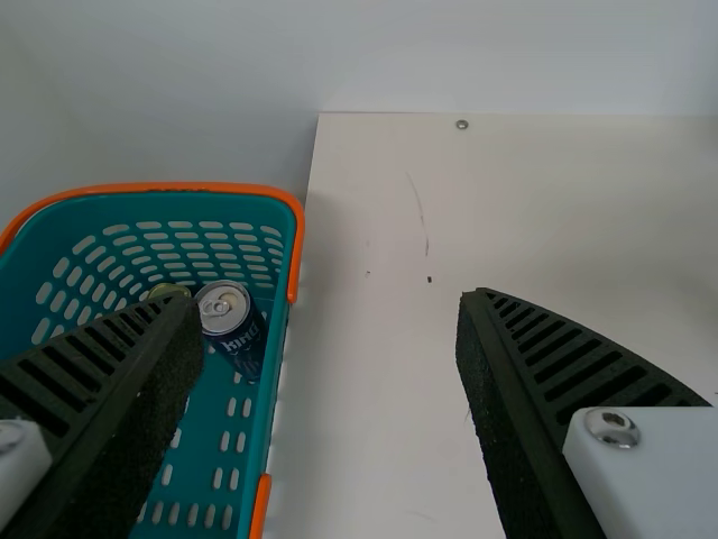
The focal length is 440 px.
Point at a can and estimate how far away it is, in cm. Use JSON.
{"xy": [232, 322], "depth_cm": 38.5}
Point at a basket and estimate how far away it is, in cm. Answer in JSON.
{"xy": [85, 253], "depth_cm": 45.0}
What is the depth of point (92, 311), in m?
0.462
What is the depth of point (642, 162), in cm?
46.7
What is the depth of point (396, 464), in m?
0.335
